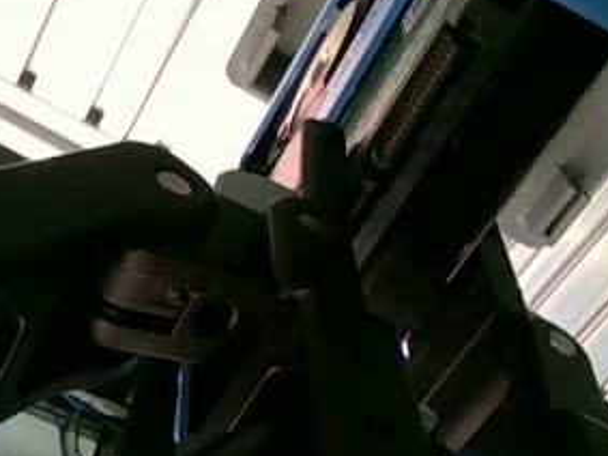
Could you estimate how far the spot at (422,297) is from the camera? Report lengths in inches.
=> 5 inches
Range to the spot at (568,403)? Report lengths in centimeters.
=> 11 centimeters
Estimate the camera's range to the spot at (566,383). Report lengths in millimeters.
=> 115 millimeters
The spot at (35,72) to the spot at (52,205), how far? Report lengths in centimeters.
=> 39 centimeters
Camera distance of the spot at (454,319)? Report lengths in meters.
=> 0.14 meters
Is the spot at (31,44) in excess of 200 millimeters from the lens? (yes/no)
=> Yes
